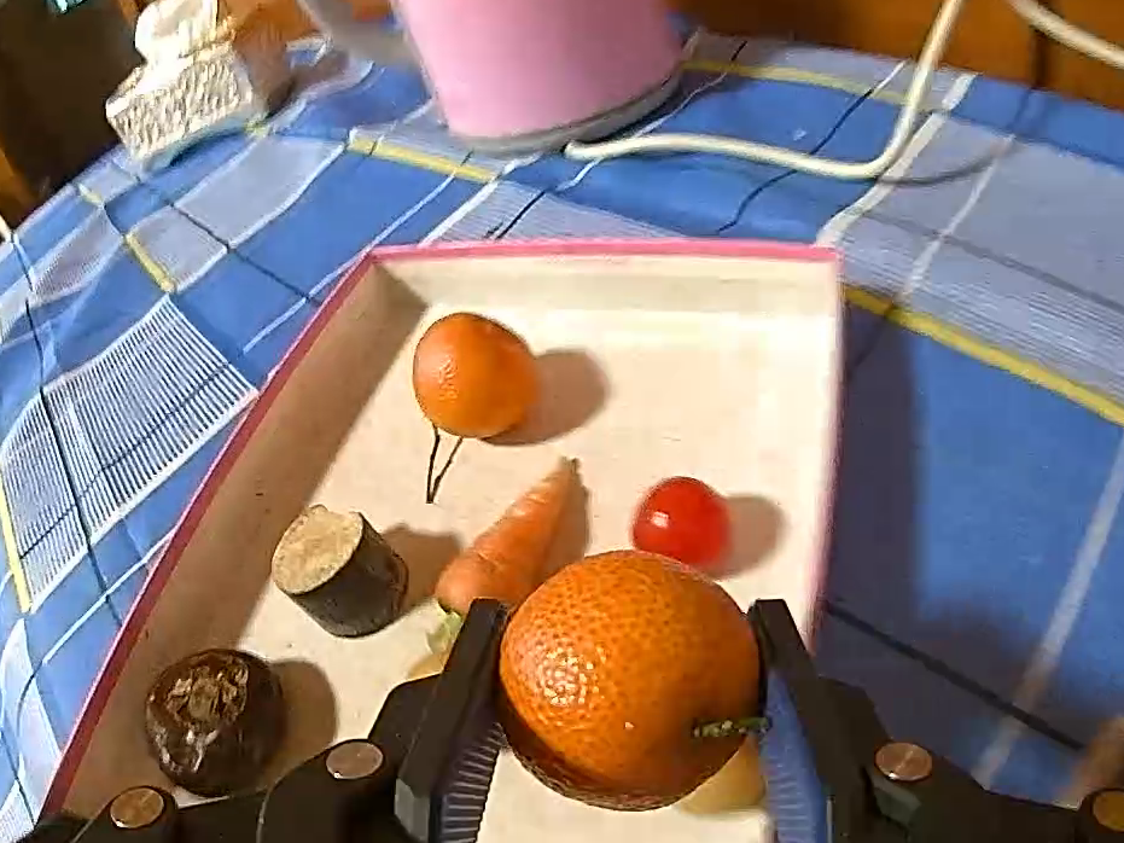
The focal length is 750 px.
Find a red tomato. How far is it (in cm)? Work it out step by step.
Location: (682, 523)
Opposite edges: (638, 504), (731, 538)
Apparent span = sqrt((731 - 638)^2 + (538 - 504)^2) = 99 px
Actual span ≈ 2.5 cm
Distance = focal length * actual span / apparent span = 750 * 2.5 / 99 = 18.9 cm
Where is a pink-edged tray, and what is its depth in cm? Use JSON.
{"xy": [764, 327], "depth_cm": 25.2}
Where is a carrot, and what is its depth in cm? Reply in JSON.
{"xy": [511, 539], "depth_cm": 19.8}
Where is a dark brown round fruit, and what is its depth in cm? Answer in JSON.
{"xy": [215, 720], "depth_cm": 16.5}
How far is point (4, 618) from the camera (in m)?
0.247
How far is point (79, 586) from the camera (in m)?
0.244
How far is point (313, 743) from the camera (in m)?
0.182
